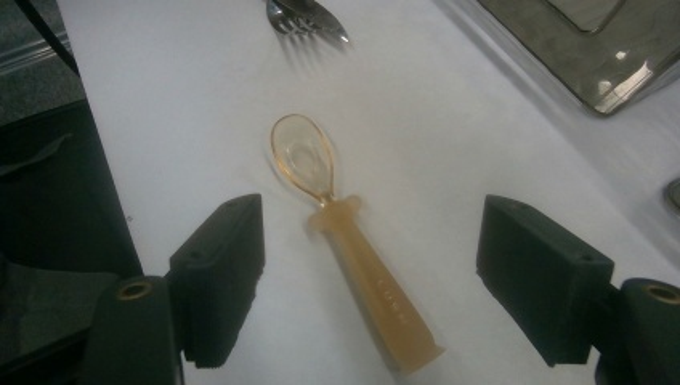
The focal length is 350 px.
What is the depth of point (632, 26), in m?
0.159
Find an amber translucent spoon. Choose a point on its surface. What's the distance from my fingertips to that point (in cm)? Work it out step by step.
Where the fingertips would meet: pixel (367, 213), depth ≈ 11.2 cm
Amber translucent spoon: pixel (300, 148), depth ≈ 18.9 cm
Forward = object depth − fingertip depth = 18.9 − 11.2 = 7.7 cm
Right of the fingertips ≈ -3.0 cm
Down from the fingertips ≈ -3.1 cm
Straight-line distance = √(forward² + right² + down²) = √(7.7² + (-3.0)² + (-3.1)²) = 8.8 cm
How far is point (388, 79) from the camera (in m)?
0.210
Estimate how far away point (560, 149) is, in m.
0.189
